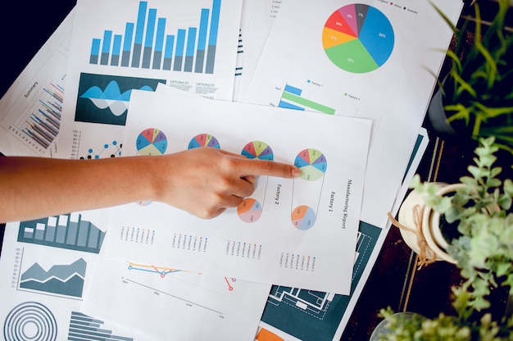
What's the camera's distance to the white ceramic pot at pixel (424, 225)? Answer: 562 mm
